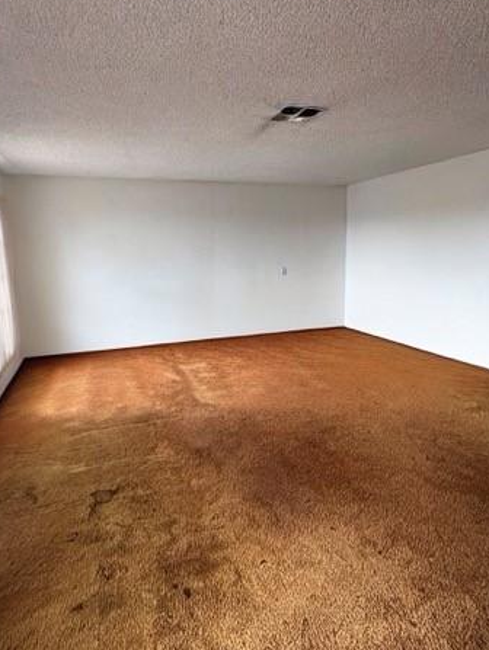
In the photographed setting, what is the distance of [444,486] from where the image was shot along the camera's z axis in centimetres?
241

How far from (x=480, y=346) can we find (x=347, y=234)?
2787mm

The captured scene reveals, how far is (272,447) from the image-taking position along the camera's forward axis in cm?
283

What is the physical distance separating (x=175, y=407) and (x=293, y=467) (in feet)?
4.35

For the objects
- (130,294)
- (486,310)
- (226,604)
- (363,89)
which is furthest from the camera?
(130,294)

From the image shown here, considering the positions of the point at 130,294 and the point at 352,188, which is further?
the point at 352,188

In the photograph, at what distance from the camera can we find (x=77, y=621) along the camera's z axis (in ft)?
4.93

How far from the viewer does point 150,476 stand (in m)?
2.44

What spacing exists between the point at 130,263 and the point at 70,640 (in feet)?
14.2

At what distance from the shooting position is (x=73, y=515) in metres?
2.08

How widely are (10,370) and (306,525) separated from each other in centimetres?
358

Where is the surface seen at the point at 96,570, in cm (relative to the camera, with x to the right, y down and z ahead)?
(-67, 110, 174)

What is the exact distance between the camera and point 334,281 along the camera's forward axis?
6.56 metres

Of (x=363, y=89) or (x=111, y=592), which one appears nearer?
(x=111, y=592)

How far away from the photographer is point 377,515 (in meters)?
2.15

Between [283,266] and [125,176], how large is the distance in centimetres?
274

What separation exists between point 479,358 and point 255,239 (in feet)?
10.8

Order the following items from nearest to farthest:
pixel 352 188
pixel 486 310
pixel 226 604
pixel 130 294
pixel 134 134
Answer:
pixel 226 604 → pixel 134 134 → pixel 486 310 → pixel 130 294 → pixel 352 188

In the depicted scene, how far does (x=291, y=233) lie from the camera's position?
6.11 meters

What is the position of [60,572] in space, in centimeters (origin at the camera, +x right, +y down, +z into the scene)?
(-83, 110, 172)

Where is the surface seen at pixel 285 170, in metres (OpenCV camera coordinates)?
(0.51, -1.96, 4.75)

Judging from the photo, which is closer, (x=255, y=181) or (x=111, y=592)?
(x=111, y=592)

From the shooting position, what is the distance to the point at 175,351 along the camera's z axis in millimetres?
5308
